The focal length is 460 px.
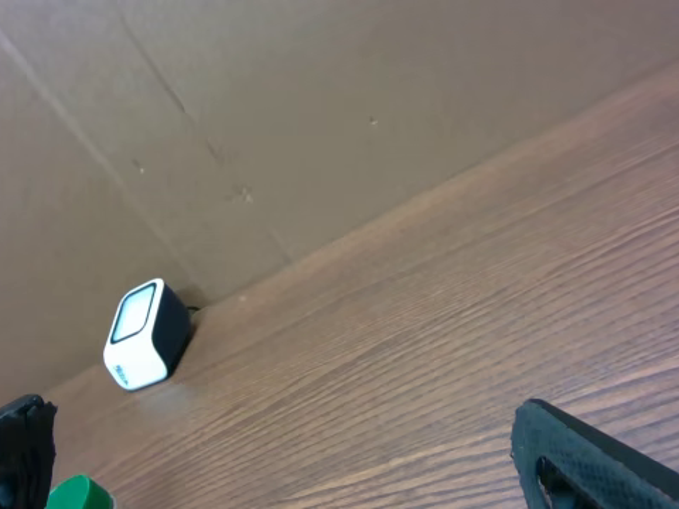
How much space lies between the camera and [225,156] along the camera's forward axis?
0.592 m

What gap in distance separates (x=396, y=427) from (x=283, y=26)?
44.2cm

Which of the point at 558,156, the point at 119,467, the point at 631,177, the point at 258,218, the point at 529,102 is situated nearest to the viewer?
the point at 631,177

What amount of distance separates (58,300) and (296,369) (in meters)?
0.494

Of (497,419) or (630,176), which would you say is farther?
(630,176)

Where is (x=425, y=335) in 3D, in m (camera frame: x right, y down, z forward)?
(0.070, 0.068, 0.391)

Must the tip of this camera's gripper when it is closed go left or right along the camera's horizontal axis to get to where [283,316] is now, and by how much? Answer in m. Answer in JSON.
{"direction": "left", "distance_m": 0.058}

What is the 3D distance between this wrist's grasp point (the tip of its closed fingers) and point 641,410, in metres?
0.239

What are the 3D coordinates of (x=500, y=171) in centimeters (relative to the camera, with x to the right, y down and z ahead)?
(18.6, -9.7, 55.6)

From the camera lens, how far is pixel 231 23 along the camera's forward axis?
20.38 inches

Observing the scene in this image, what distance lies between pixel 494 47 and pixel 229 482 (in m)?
0.525

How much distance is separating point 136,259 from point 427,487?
545mm

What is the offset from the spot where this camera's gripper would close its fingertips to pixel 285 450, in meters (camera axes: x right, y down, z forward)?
(-0.034, 0.121, 0.268)

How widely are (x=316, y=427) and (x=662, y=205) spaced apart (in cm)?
31.8

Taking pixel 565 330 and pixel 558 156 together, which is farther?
pixel 558 156

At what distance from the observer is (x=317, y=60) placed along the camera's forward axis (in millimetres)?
538

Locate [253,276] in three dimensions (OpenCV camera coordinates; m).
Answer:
(-0.129, 0.033, 0.679)

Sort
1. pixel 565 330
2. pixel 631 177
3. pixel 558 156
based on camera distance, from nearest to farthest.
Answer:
1. pixel 565 330
2. pixel 631 177
3. pixel 558 156

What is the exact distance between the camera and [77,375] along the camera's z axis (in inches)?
29.61

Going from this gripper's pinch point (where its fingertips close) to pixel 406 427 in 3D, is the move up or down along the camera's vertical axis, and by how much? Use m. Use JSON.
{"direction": "down", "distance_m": 0.085}

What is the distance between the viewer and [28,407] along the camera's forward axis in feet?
0.267

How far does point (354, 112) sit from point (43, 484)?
0.536m

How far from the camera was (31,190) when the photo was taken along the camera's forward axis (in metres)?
0.613

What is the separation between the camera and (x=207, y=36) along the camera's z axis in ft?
1.718

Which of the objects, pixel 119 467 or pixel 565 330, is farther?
pixel 119 467

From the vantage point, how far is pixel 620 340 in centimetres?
29.8

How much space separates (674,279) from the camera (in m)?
0.315
